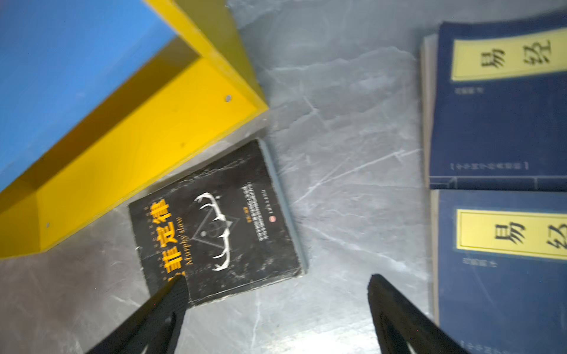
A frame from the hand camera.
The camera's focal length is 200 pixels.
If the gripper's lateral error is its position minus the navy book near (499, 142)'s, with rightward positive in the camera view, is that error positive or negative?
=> Negative
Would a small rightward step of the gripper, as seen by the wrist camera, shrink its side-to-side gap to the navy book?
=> Yes
